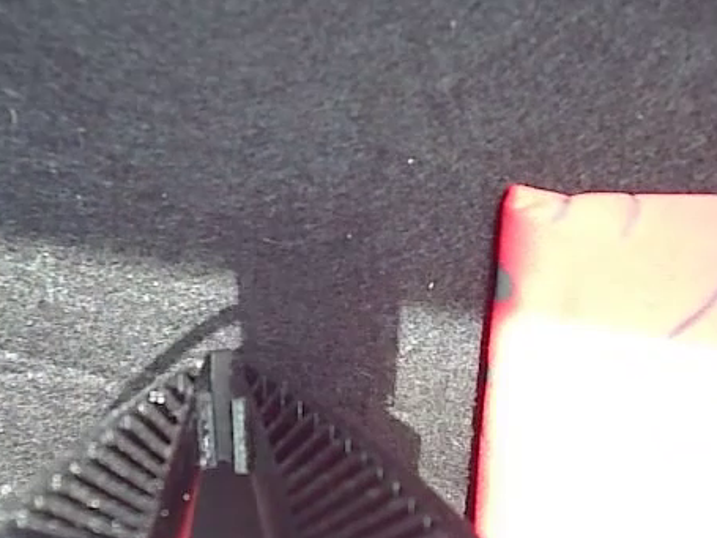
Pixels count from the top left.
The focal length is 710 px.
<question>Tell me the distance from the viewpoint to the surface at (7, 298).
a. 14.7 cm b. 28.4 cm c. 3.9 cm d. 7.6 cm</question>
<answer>a</answer>
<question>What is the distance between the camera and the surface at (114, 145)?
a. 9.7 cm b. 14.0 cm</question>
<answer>b</answer>
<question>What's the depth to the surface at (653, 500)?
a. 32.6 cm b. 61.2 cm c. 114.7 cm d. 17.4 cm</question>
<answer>d</answer>
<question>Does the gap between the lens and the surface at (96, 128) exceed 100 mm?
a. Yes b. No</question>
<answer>a</answer>
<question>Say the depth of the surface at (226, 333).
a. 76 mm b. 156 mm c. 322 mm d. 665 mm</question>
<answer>b</answer>
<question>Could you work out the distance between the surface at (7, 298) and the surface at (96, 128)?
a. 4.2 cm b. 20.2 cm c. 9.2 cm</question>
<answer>a</answer>
